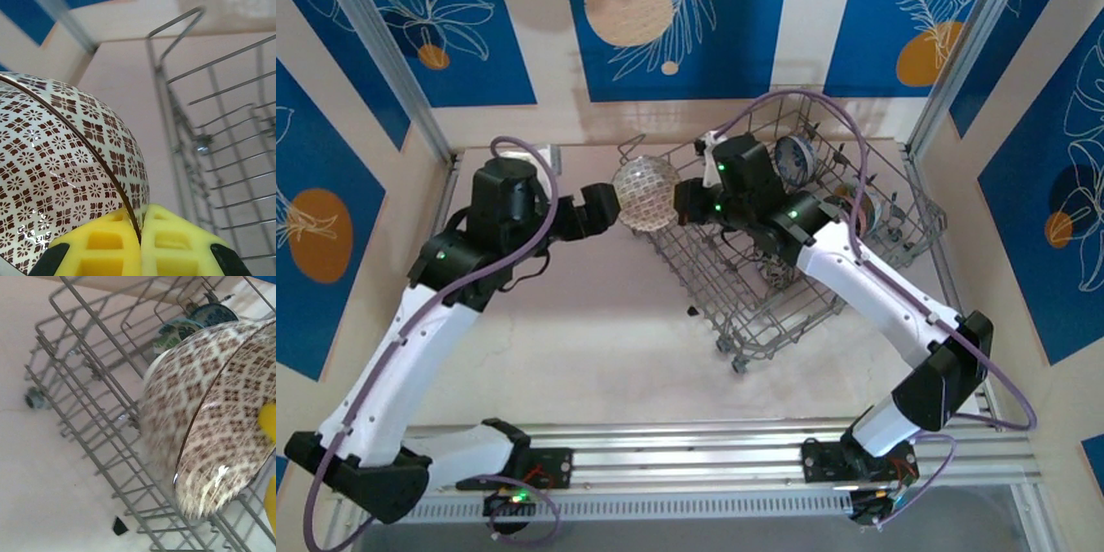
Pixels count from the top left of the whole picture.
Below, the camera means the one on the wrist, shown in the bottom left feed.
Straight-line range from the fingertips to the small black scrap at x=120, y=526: 37.7 centimetres.
